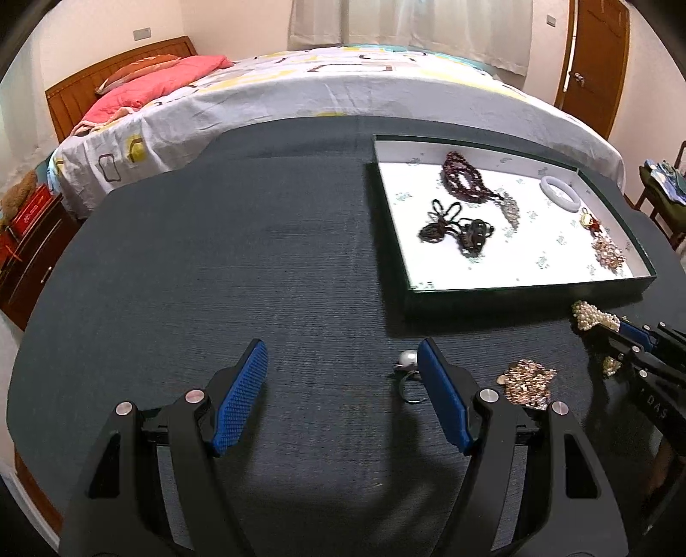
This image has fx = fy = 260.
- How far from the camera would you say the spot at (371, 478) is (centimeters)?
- Close to 10.5 cm.
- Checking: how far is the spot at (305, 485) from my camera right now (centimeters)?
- About 10.3 cm.
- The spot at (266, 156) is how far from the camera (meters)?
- Maybe 0.322 m.
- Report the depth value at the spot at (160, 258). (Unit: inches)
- I'd estimate 8.0 in.
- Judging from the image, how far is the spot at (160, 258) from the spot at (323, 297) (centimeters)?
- approx 16.4 cm
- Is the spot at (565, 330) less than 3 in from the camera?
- No
